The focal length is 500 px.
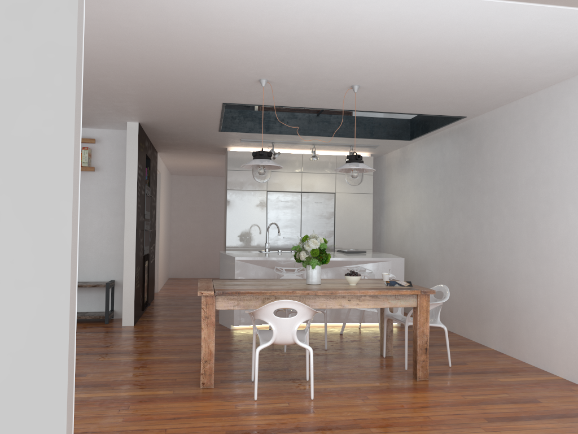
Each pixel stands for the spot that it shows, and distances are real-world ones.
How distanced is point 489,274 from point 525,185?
109cm

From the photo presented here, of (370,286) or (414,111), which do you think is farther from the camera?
(414,111)

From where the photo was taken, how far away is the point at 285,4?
2.90m

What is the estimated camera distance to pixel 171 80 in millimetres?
4425

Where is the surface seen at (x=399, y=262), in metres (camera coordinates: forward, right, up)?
(6.30, 1.40, -0.57)

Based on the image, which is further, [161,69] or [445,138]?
[445,138]

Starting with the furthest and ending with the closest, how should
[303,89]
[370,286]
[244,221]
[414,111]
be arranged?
[244,221] > [414,111] > [303,89] > [370,286]

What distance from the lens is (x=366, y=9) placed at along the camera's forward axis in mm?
2954

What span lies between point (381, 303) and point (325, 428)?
126 centimetres

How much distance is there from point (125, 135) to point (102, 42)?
10.8 feet

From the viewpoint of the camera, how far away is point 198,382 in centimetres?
392

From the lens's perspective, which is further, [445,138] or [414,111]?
[445,138]

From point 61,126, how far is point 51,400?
3.30 feet

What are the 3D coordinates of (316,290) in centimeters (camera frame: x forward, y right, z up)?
(390, 21, -57)

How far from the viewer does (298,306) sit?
11.6ft

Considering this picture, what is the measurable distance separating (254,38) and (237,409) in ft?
8.23

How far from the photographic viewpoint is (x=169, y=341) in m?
5.35

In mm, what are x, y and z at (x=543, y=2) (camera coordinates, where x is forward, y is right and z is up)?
(2282, 1159, 977)

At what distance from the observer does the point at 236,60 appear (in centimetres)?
386

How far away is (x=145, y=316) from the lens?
22.3ft

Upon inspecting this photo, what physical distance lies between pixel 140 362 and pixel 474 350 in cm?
330

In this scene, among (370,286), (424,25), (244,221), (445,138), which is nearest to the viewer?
(424,25)

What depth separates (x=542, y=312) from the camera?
446 centimetres
